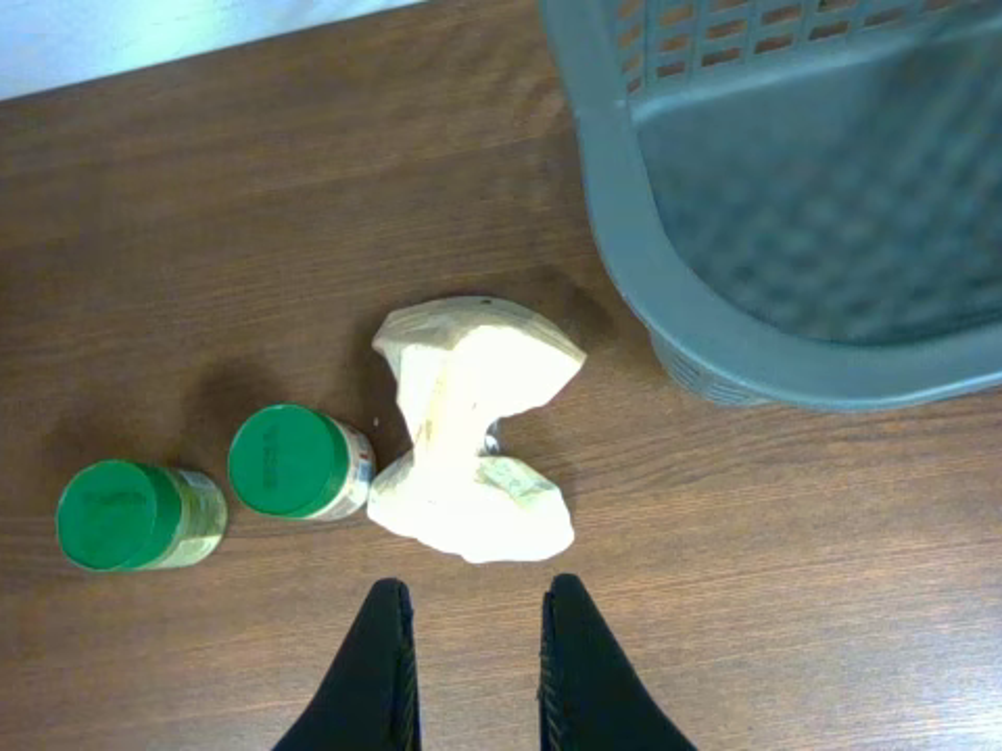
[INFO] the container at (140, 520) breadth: 6 cm
